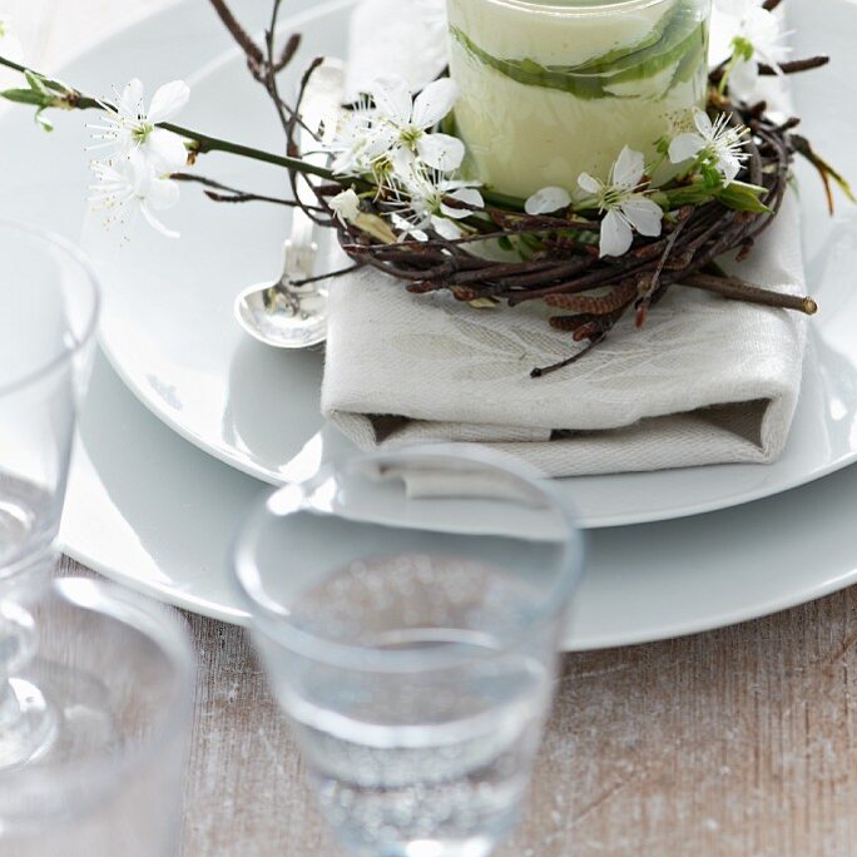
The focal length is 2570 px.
- So how long's the glass rim of tumbler located at (401, 655) in m?
= 0.065
- If you measured the white blossom flower located at (399, 129) with a tape, what would you get along its longest side in m?
= 0.033
- Out of the silver spoon located at (302, 256) and the glass rim of tumbler located at (401, 655), which is closer in?
= glass rim of tumbler
